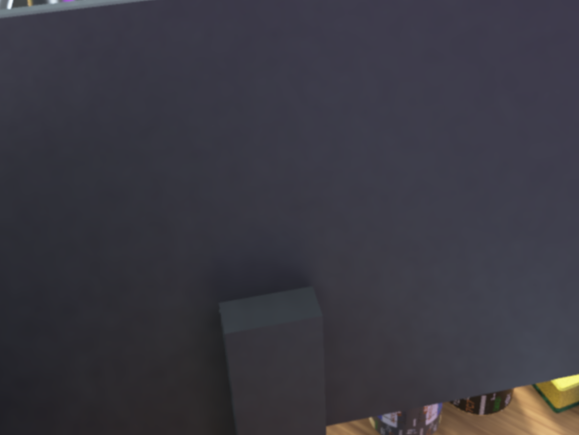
Tell me the distance from the viewpoint to pixel (248,243). Give it in mm. Answer: Around 441 millimetres.
Checking: how far is pixel (18,434) from my camera right now? Give it in mm. Answer: Around 492 millimetres.
Measure pixel (18,434) to pixel (566,423), straight line. Give it in mm. Answer: Around 474 millimetres.
Which is at less depth: pixel (577,212) or pixel (199,96)? Answer: Pixel (199,96).
Quick one: depth of pixel (566,423)? Give it in mm. Answer: Around 722 millimetres.
